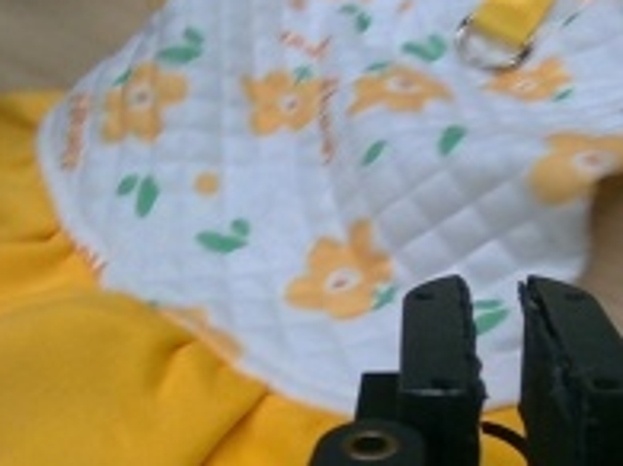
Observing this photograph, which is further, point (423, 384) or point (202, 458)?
point (202, 458)

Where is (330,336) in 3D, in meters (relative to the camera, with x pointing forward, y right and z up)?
(0.161, 0.005, -0.024)

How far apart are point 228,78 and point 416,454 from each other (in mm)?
178

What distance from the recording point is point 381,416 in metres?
0.080

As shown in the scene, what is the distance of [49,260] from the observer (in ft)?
0.665

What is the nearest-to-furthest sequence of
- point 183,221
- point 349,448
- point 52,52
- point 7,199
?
point 349,448
point 183,221
point 7,199
point 52,52

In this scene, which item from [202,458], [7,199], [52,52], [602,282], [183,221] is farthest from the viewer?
[52,52]

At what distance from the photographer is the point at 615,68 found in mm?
191

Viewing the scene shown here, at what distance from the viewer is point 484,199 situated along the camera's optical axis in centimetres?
15.5

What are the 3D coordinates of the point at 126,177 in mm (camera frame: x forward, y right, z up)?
(214, -52, 16)

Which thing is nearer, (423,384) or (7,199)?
(423,384)

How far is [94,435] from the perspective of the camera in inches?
5.67

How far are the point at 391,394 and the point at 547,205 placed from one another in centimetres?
8.1

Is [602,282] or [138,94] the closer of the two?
[602,282]

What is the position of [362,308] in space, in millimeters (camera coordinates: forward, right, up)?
(165, 12, -18)

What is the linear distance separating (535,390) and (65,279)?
146mm

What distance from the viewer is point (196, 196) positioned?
0.669ft

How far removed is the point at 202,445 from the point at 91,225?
88 mm

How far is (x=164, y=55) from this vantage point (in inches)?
9.11

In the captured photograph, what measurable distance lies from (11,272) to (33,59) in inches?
5.40

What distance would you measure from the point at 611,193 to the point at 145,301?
0.126 meters

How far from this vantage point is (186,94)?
22.4 cm

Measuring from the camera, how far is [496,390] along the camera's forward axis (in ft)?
0.477
